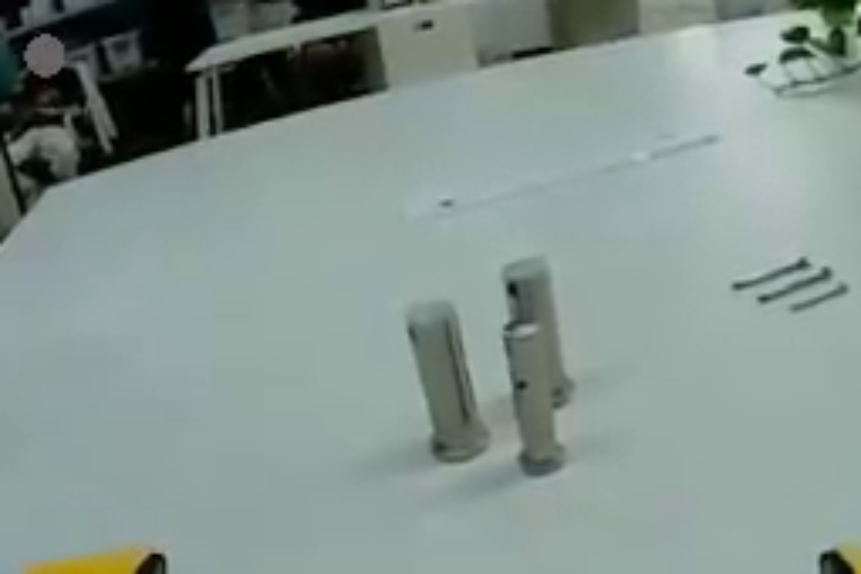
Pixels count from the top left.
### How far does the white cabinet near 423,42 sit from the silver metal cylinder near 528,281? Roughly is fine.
roughly 2.84 m

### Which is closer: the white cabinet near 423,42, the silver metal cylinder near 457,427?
the silver metal cylinder

